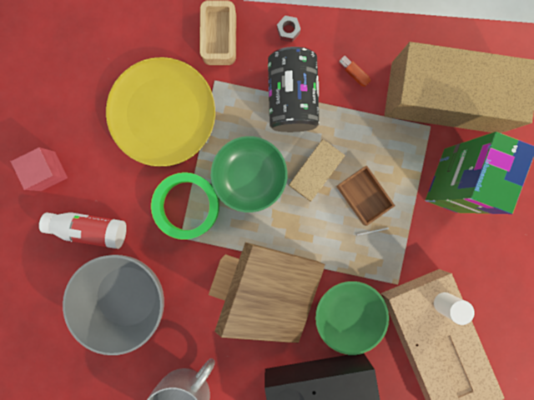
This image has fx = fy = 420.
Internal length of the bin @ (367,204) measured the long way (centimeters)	6.9
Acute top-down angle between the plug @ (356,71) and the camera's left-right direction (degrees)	44
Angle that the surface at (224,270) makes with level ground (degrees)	0
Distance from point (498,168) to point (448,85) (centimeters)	14.2
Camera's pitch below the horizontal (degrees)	89
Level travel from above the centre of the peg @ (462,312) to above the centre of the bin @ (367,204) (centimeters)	19.3
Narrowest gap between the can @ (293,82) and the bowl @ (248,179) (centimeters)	1.9
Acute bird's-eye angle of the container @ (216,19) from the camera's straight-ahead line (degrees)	1
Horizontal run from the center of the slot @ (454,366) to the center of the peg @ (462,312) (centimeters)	9.3
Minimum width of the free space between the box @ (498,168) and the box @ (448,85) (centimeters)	3.6
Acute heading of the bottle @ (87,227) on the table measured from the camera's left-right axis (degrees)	9
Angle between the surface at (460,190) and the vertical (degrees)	0
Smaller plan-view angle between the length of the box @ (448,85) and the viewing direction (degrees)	81
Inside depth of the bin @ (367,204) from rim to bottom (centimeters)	2.1
